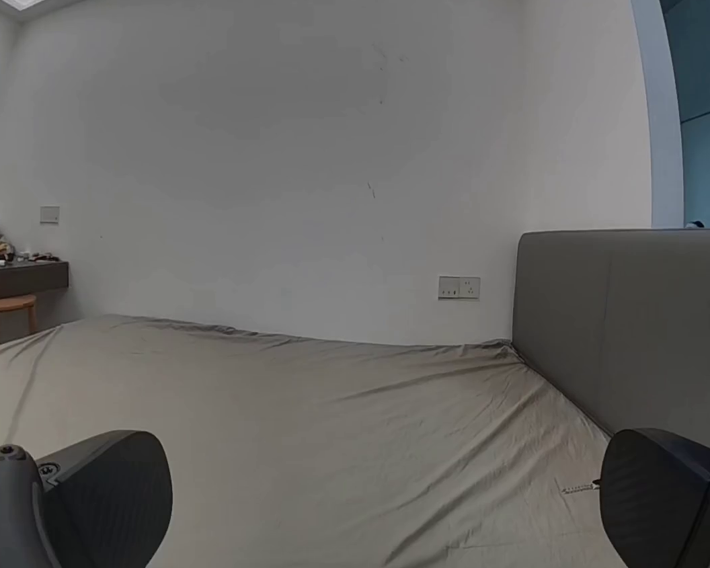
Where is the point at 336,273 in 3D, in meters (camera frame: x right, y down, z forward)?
(-0.078, -0.045, 1.609)

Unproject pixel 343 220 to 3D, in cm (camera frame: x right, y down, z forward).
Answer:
(-4.8, -26.6, 158.1)

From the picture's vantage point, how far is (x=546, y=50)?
1.21 meters

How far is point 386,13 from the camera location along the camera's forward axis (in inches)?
57.28

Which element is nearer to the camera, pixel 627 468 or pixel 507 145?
pixel 627 468

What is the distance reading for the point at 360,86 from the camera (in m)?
1.51

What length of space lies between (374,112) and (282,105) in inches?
16.11

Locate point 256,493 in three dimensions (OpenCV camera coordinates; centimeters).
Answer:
(-18.2, 37.8, 61.7)

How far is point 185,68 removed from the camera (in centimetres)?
155.2

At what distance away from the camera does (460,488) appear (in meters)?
0.64

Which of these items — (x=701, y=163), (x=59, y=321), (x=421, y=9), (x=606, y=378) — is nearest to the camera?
(x=606, y=378)

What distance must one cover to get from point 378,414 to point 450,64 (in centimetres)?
144.9

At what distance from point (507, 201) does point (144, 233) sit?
1678mm

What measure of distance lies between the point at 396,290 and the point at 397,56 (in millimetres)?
1038

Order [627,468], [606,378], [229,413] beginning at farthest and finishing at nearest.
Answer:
[229,413]
[606,378]
[627,468]

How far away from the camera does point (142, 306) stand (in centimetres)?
170.4

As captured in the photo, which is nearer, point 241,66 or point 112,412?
point 112,412

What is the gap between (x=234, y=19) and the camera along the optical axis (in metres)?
1.51

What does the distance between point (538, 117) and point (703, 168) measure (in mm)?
5176

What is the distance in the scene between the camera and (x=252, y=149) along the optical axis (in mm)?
1575

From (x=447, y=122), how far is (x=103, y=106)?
5.802 ft

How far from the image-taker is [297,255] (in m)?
1.61

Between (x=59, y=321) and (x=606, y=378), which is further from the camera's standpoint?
(x=59, y=321)
